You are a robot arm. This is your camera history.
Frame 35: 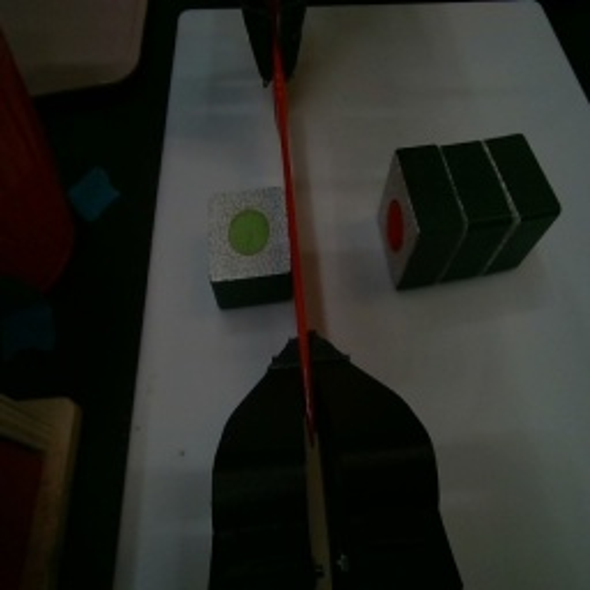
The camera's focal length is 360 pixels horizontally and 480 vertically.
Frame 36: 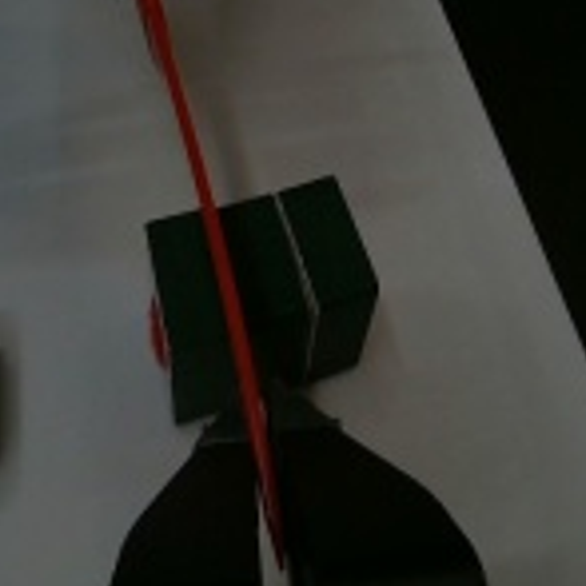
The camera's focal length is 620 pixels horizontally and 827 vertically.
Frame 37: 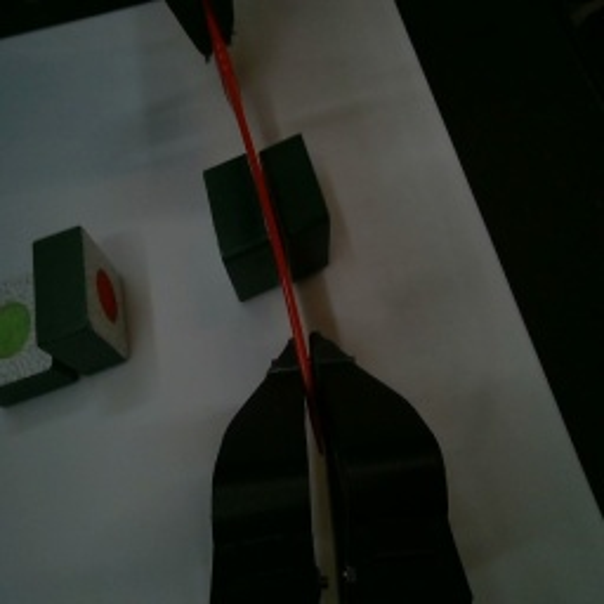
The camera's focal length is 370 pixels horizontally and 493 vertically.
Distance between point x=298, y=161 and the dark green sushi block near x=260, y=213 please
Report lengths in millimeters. 23
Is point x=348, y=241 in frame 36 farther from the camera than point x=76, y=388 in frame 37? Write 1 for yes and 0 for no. 1
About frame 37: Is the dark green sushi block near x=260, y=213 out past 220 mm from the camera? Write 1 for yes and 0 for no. 0
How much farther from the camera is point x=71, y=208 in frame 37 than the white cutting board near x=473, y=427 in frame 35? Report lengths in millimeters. 28
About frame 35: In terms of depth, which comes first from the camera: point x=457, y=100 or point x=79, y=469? point x=79, y=469
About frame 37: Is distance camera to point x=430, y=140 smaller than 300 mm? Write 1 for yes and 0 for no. 1
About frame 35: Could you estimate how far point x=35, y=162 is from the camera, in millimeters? 168
